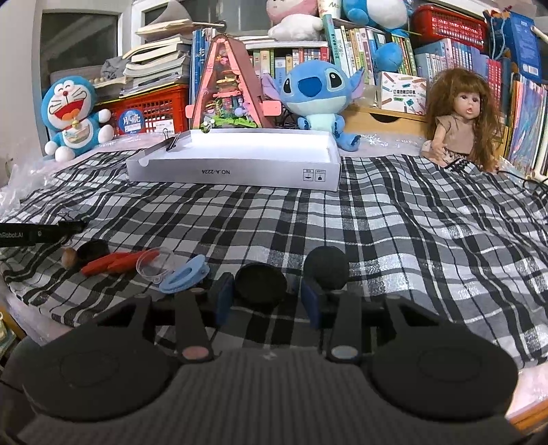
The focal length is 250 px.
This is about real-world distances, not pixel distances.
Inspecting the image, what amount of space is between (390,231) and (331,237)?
0.055 m

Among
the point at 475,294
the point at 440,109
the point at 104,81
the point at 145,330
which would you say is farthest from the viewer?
the point at 104,81

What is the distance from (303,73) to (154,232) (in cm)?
39.7

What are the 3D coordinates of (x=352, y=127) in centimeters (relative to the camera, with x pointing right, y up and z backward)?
(18.7, 20.9, -54.5)

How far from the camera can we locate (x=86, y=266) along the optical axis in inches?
6.49

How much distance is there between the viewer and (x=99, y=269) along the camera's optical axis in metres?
0.167

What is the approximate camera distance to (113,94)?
0.582 m

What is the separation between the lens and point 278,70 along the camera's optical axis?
572 millimetres

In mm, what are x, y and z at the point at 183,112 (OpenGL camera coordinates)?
(-227, 275, -594)

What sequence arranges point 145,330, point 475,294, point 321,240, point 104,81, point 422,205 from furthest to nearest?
point 104,81 → point 422,205 → point 321,240 → point 475,294 → point 145,330

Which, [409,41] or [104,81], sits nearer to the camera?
[409,41]

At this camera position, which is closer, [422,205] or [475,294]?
[475,294]

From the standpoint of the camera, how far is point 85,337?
0.051m

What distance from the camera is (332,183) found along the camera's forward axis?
0.289 metres

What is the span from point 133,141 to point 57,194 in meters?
0.299

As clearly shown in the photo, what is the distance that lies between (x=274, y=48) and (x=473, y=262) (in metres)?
0.597

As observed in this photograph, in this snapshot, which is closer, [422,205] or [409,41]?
[422,205]

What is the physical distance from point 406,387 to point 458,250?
8.04 inches

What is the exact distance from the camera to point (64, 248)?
195mm

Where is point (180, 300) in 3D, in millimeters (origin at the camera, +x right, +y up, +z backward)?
(-32, -29, -83)

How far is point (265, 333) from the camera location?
135 mm

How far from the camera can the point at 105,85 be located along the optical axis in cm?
53.2

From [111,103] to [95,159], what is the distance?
0.244 metres
